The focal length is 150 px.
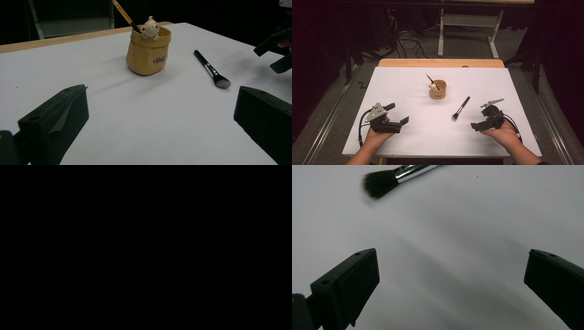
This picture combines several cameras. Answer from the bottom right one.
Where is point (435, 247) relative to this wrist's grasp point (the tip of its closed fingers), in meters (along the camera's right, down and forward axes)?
(-0.011, -0.006, 0.024)

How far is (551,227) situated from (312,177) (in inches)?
9.66

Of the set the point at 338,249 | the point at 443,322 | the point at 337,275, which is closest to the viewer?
the point at 337,275

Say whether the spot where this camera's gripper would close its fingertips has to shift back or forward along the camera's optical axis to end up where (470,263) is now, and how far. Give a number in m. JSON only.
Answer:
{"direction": "forward", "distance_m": 0.019}

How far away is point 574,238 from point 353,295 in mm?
169

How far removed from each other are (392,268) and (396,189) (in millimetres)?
80

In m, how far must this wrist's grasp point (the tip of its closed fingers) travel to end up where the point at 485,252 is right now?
0.039

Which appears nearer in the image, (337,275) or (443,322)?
(337,275)

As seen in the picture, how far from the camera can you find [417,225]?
142mm

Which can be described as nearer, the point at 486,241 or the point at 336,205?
the point at 486,241

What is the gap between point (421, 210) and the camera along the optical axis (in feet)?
0.474

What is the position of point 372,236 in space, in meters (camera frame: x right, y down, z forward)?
(-0.063, -0.010, 0.144)

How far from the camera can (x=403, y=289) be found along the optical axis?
0.433 feet

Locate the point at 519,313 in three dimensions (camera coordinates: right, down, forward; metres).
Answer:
(0.066, 0.053, 0.120)

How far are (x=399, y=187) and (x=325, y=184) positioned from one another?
8.3 centimetres

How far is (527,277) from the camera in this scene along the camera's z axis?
0.085 metres

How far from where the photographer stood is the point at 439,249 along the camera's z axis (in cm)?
13.6

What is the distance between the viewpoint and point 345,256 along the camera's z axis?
142mm

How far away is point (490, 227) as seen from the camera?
13.5cm

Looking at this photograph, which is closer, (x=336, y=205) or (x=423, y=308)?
(x=423, y=308)

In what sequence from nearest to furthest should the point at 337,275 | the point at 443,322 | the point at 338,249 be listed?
the point at 337,275, the point at 443,322, the point at 338,249

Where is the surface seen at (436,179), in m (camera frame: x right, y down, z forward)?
(-0.002, -0.069, 0.150)

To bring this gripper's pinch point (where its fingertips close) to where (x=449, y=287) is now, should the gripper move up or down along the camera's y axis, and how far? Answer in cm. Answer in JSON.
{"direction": "down", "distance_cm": 2.8}

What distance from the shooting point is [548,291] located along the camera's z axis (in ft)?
0.228

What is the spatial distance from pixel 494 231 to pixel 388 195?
0.108 metres

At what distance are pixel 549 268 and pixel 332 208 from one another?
0.618 feet

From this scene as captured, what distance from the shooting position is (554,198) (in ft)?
0.444
